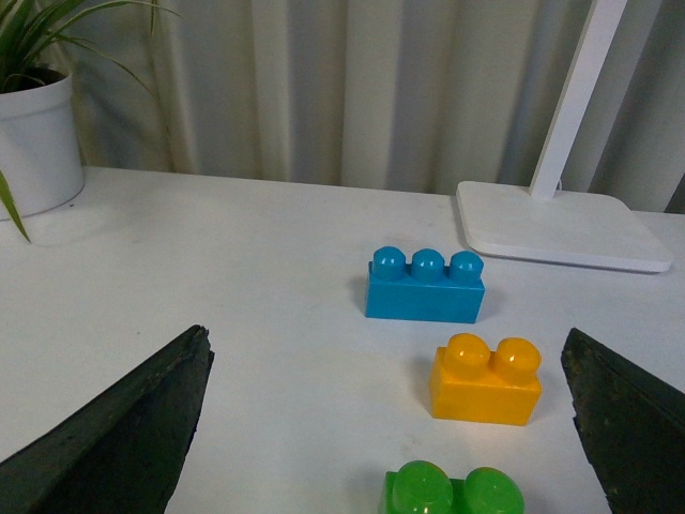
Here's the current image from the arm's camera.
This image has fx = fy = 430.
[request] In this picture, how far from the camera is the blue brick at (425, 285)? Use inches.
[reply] roughly 13.8 inches
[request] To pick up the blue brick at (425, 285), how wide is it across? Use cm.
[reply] roughly 6.3 centimetres
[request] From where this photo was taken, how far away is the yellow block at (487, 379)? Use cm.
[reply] roughly 26.9 centimetres
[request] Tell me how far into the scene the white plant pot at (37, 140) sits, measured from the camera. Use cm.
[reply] roughly 45.4 centimetres
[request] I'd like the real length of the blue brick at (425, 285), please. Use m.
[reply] roughly 0.097 metres
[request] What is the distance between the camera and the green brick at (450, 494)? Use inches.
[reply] roughly 7.6 inches
